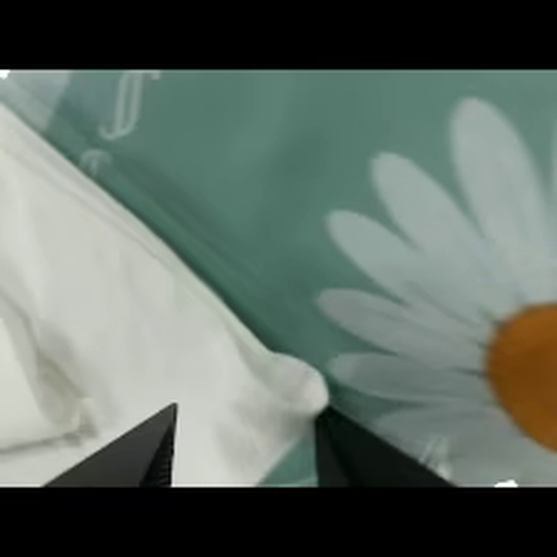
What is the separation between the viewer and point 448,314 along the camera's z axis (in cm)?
14.2

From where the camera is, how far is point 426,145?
12.7 cm

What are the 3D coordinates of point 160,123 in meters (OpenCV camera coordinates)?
(-0.024, -0.054, 0.165)

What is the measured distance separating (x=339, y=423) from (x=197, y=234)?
0.239 ft

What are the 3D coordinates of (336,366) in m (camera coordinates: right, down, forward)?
(0.028, 0.017, 0.170)

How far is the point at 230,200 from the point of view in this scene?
164mm

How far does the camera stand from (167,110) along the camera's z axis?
16.1 cm

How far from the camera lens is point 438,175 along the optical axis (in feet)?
0.421

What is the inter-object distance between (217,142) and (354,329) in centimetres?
6.4

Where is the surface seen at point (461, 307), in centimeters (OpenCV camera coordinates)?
(5.3, -0.1, 13.9)

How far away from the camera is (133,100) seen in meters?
0.167

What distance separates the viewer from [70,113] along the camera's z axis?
0.183 meters

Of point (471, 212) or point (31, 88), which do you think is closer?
point (471, 212)

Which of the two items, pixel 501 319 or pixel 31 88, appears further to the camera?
pixel 31 88

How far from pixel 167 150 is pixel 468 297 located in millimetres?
93

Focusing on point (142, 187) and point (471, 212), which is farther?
point (142, 187)

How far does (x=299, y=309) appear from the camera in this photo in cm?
16.8

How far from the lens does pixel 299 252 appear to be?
6.24 inches

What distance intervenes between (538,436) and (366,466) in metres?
0.043

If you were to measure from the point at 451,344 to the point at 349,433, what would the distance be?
0.041m

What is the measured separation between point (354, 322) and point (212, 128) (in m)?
0.066
